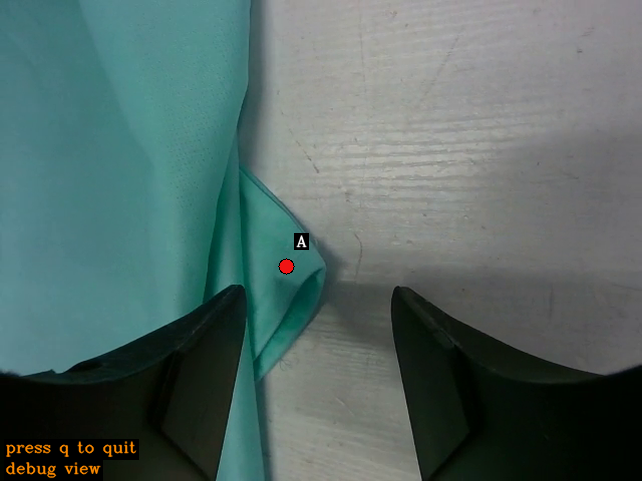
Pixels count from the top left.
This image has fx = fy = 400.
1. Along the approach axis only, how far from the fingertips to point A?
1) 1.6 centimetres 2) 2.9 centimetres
1)
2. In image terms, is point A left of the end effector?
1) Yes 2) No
1)
